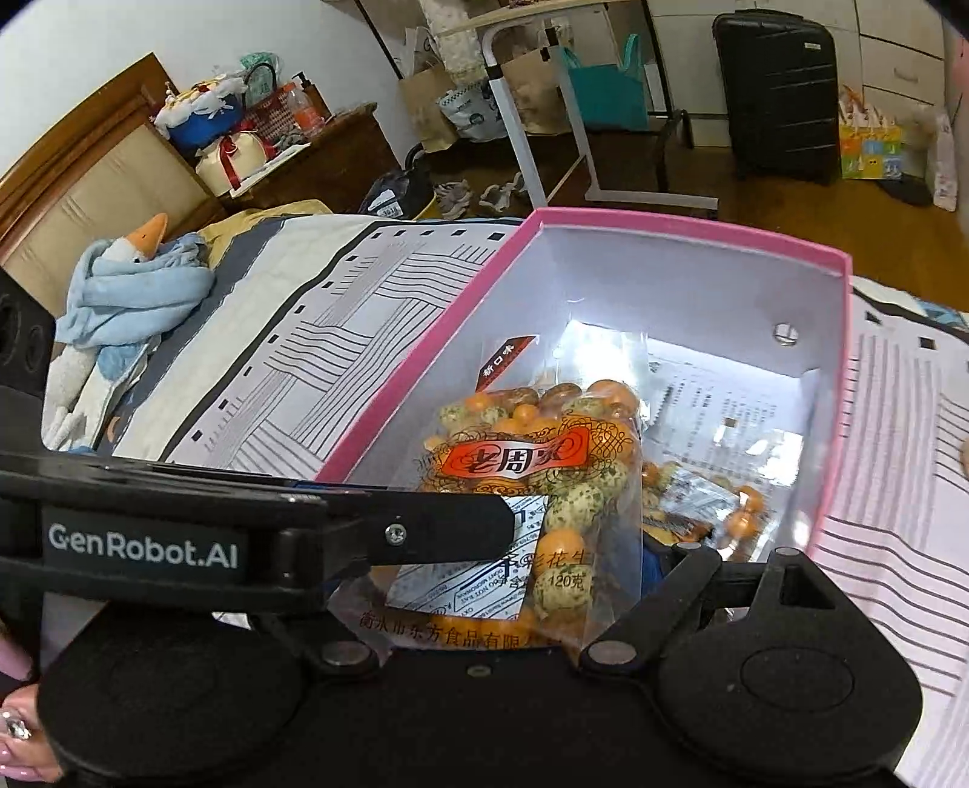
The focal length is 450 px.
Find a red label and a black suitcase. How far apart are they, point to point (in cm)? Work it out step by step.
Red label: pixel (479, 458), depth ≈ 13.7 cm
Black suitcase: pixel (779, 121), depth ≈ 81.3 cm
Gap in the image plane ≈ 115.6 cm
Depth gap = 81.3 - 13.7 = 67.6 cm
Total distance = √(gap in the image plane² + depth gap²) = √(115.6² + 67.6²) = 133.9 cm
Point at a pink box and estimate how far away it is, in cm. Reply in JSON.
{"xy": [711, 288], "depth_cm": 23.4}
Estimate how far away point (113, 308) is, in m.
0.594
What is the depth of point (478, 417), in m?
0.151
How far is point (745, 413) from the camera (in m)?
0.242
